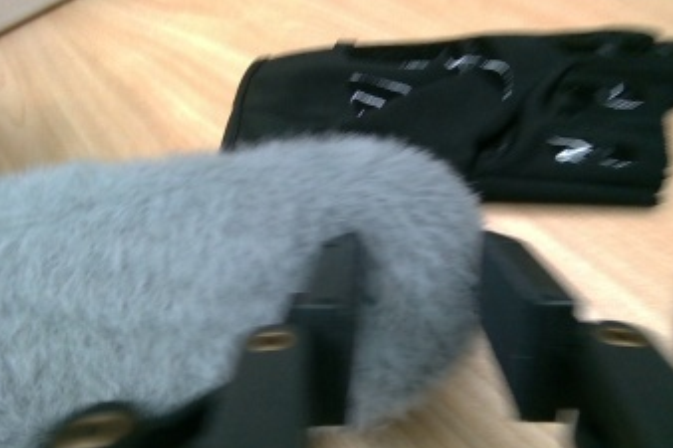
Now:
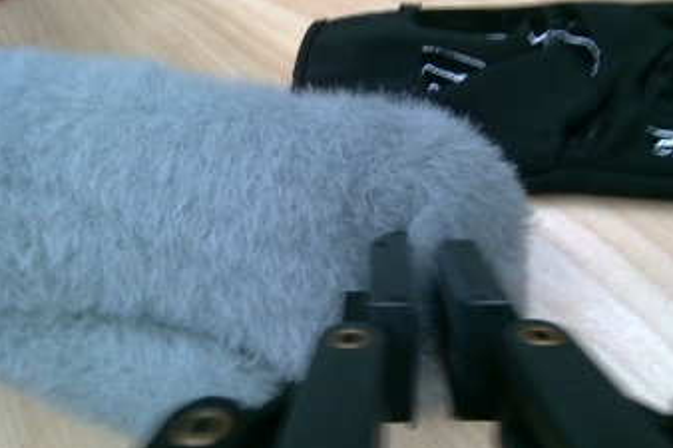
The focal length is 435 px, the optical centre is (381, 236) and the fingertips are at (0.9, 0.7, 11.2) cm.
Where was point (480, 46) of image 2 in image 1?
[404, 72]
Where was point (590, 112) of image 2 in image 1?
[501, 127]
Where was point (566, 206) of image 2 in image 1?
[484, 213]
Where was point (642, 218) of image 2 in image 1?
[552, 221]
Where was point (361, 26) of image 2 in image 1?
[298, 61]
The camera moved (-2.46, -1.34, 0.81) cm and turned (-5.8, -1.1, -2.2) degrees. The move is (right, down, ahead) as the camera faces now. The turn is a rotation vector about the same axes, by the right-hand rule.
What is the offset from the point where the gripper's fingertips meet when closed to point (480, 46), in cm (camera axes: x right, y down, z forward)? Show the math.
In image 1: (404, 72)
Lens distortion: small
With the camera's turn undone = (404, 72) rotated by (5.8, 1.1, 2.2) degrees = (421, 21)
Shift in x = 421 − 480 = -59 px
Pixels from centre = 421 − 381 = 40 px
Depth = (focal length × move right − pixels from centre × move ahead) ÷ shift = (435 × (-2.46) − 40 × 0.81) ÷ (-59) = (-1070.1 − 32.4) ÷ (-59) = -1102.5 ÷ (-59) = 18.7 cm
Right of the camera = (x − centre x) × depth ÷ focal length = (480 − 381) × 18.7 ÷ 435 = 4.3 cm
Down from the camera = (y − centre y) × depth ÷ focal length = (46 − 236) × 18.7 ÷ 435 = -8.2 cm
From the fingertips = (right, down, depth) − fingertips = (4.3, -8.2, 18.7) − (0.9, 0.7, 11.2) = (3.4, -8.9, 7.5) cm
If I closed now, would that point be between the fingertips? no
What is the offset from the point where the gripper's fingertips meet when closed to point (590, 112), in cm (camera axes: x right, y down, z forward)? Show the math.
In image 1: (501, 127)
Lens distortion: small
With the camera's turn undone = (501, 127) rotated by (5.8, 1.1, 2.2) degrees = (519, 83)
Shift in x = 519 − 590 = -71 px
Pixels from centre = 519 − 381 = 138 px
Depth = (focal length × move right − pixels from centre × move ahead) ÷ shift = (435 × (-2.46) − 138 × 0.81) ÷ (-71) = (-1070.1 − 111.78) ÷ (-71) = -1181.88 ÷ (-71) = 16.6 cm
Right of the camera = (x − centre x) × depth ÷ focal length = (590 − 381) × 16.6 ÷ 435 = 8.0 cm
Down from the camera = (y − centre y) × depth ÷ focal length = (112 − 236) × 16.6 ÷ 435 = -4.7 cm
From the fingertips = (right, down, depth) − fingertips = (8.0, -4.7, 16.6) − (0.9, 0.7, 11.2) = (7.1, -5.4, 5.4) cm
If I closed now, would that point be between the fingertips? no
